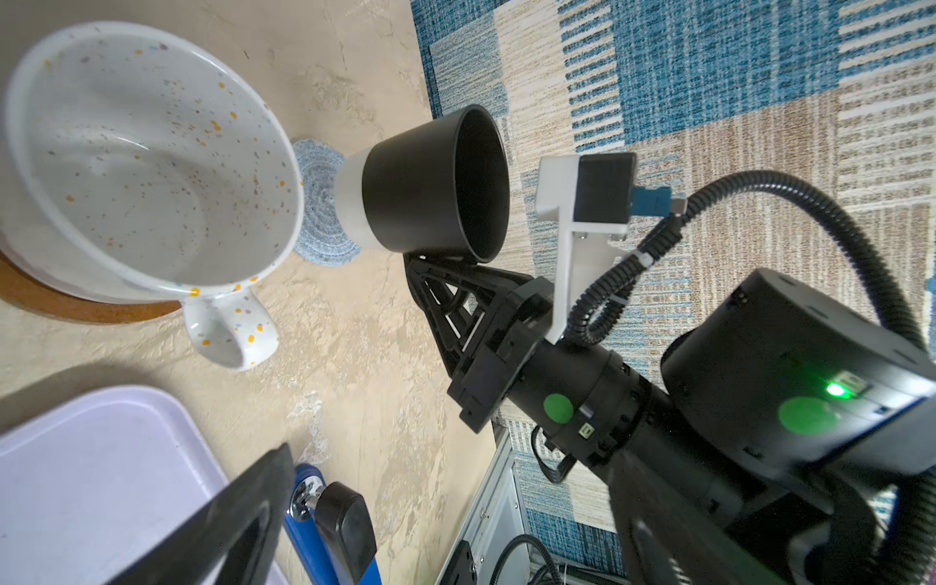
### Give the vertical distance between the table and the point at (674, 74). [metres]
0.299

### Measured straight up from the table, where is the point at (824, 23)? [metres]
0.420

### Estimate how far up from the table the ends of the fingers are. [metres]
0.191

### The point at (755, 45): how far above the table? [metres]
0.370

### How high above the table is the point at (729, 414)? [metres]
0.270

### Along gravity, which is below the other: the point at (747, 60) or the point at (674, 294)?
point at (674, 294)

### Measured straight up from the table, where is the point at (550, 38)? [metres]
0.166

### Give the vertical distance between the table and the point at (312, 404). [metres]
0.000

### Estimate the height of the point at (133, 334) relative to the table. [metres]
0.000

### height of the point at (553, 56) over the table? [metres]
0.167

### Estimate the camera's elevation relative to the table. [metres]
0.243

